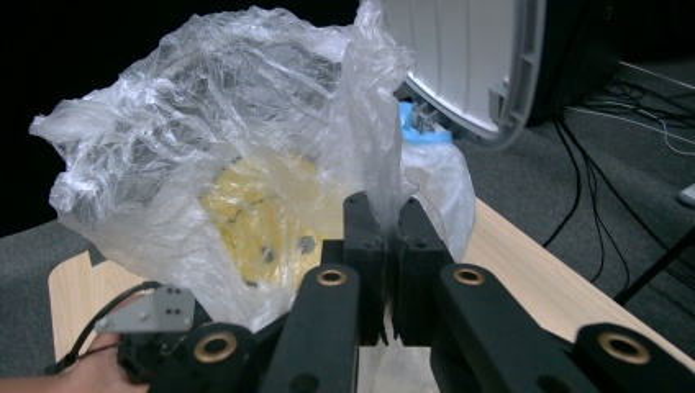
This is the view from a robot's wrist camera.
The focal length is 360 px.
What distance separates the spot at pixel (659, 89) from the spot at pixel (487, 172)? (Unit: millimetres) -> 1109 millimetres
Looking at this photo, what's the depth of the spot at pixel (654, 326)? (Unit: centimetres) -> 103.6 centimetres
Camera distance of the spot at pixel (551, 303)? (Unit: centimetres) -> 44.5 centimetres
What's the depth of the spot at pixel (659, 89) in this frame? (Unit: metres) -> 1.787 metres
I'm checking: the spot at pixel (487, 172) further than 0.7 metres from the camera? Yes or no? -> yes
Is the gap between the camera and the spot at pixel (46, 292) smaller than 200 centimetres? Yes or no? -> yes
